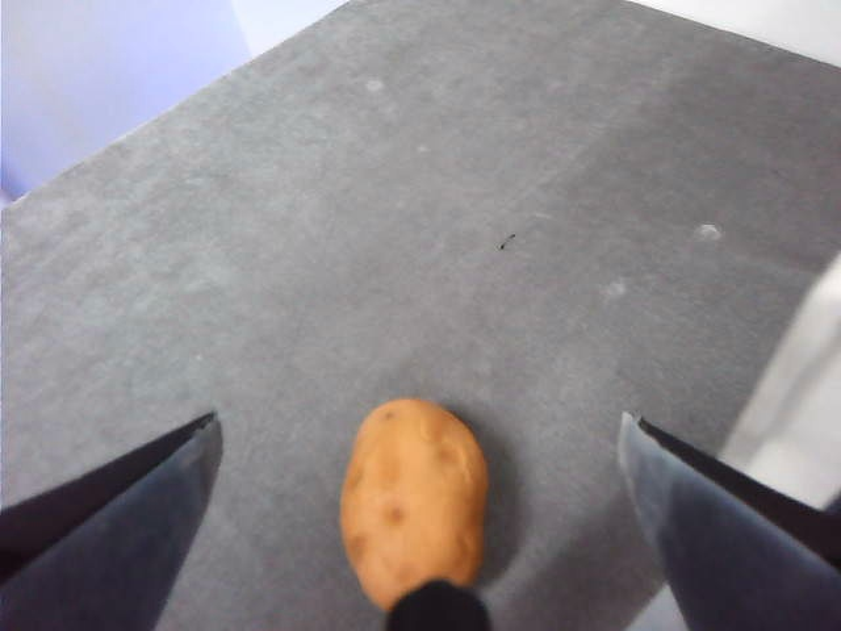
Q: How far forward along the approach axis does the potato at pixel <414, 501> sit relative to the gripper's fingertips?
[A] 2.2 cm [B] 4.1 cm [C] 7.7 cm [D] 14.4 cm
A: C
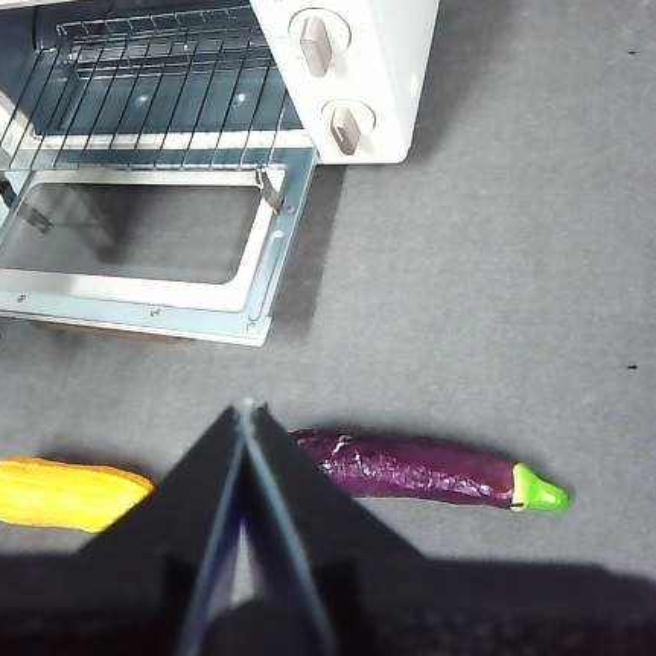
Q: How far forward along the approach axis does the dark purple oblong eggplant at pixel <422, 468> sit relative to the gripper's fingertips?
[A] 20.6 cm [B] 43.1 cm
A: A
